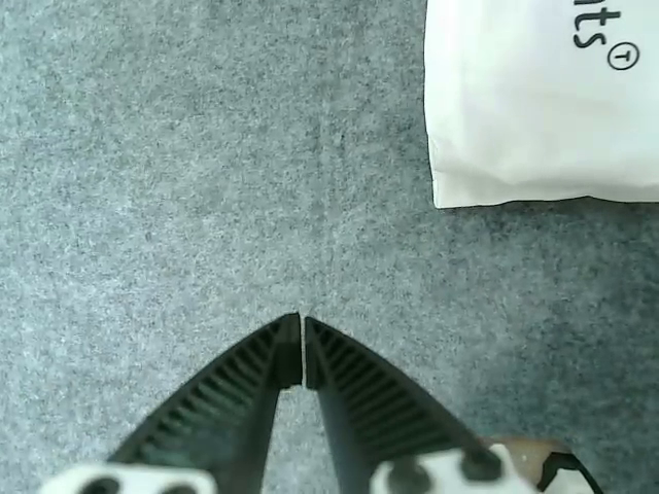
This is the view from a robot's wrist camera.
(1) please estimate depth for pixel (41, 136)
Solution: Close to 264 mm.
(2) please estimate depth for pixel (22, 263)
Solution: Close to 273 mm.
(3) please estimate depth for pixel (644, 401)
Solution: Close to 215 mm.
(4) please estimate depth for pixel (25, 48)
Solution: Close to 261 mm.
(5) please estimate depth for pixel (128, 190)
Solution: Close to 256 mm.
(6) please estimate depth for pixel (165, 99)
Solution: Close to 247 mm.
